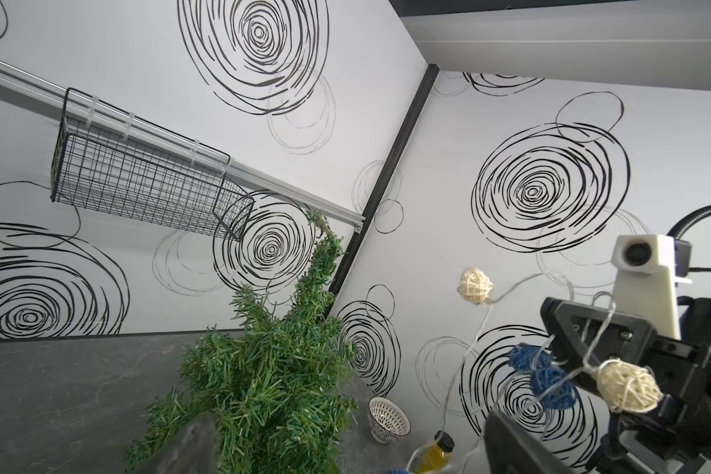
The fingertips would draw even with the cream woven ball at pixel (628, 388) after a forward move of 8 centimeters.
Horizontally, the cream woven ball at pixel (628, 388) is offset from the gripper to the right.
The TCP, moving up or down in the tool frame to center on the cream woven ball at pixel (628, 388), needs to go 8 centimeters down.
